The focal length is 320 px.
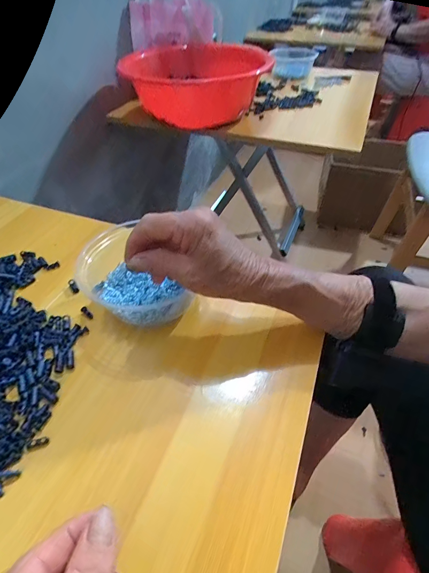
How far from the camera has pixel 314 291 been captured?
0.954ft

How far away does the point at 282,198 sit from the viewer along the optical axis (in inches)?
50.20

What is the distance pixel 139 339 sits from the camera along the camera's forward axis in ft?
1.090

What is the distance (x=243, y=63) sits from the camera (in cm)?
76.1

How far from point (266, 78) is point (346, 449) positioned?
1.003 metres

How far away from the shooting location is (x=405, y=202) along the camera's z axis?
41.39 inches

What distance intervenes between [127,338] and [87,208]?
66.4cm

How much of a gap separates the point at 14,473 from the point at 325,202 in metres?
1.426

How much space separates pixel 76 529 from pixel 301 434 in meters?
0.174

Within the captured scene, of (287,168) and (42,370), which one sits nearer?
(42,370)

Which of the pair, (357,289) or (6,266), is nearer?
(357,289)

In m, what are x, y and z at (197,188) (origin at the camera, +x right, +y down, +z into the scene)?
(-0.081, -0.472, 1.557)

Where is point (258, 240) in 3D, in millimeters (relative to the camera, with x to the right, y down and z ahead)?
(172, -180, 1274)

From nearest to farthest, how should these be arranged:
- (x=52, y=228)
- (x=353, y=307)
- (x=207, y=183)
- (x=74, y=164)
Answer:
1. (x=353, y=307)
2. (x=52, y=228)
3. (x=74, y=164)
4. (x=207, y=183)

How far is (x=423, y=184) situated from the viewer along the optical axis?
946 millimetres

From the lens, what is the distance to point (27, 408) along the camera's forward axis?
0.281 metres

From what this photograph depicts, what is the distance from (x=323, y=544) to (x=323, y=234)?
0.995m

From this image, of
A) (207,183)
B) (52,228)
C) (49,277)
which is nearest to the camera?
(49,277)

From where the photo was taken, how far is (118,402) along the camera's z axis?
290 mm

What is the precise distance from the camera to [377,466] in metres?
0.703

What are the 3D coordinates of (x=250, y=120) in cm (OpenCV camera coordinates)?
(8.5, -39.8, 77.6)

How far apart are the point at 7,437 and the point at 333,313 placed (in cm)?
29.7

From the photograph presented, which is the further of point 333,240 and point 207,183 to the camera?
point 207,183
